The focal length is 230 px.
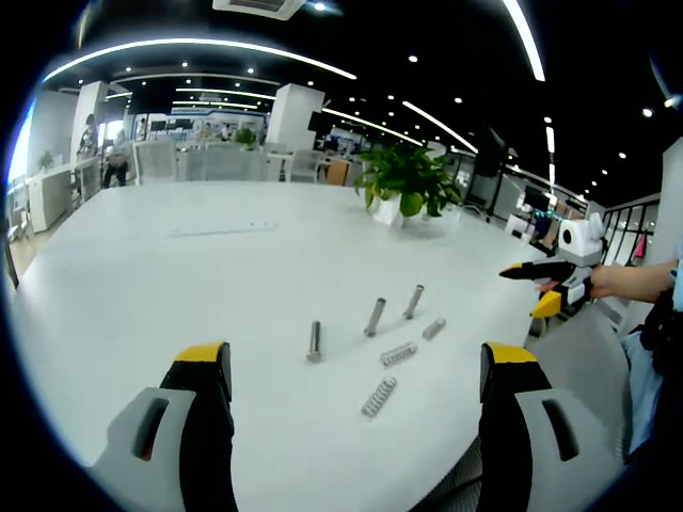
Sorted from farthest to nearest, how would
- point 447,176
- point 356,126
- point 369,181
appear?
point 356,126 → point 369,181 → point 447,176

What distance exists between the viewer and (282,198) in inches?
32.21

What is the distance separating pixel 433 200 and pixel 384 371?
638mm

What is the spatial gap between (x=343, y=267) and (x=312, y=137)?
5162 mm

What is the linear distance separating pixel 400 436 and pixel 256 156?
3.923 ft

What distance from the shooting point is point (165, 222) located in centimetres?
42.7

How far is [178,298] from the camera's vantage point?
0.804 ft

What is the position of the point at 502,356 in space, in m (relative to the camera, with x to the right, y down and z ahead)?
(0.069, 0.050, 0.078)

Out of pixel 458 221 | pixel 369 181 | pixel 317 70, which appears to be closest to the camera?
pixel 369 181

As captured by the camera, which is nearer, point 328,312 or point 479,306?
point 328,312

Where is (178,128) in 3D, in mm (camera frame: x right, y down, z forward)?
(-4462, -3103, 3938)

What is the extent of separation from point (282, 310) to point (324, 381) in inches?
4.78

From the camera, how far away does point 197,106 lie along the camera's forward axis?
162.06 inches

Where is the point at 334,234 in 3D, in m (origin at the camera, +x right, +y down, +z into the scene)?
(-0.045, -0.039, 0.601)

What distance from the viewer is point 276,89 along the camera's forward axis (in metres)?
4.561

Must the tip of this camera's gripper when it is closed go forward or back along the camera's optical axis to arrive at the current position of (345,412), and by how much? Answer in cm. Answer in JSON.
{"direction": "forward", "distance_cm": 6.2}

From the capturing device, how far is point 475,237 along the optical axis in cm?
100.3

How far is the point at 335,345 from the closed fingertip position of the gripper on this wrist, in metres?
0.158

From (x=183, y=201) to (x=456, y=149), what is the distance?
21.429 feet

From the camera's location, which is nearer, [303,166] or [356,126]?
[303,166]

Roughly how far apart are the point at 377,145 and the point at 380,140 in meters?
0.193

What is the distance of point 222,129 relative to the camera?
15.113ft

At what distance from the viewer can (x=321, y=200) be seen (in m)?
0.924

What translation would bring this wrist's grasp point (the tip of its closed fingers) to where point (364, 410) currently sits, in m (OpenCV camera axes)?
(0.009, 0.102, 0.067)

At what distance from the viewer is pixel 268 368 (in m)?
0.204

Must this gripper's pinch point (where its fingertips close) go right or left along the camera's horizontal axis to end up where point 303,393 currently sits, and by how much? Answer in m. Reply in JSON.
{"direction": "left", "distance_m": 0.051}

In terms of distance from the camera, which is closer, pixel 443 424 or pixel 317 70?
pixel 443 424
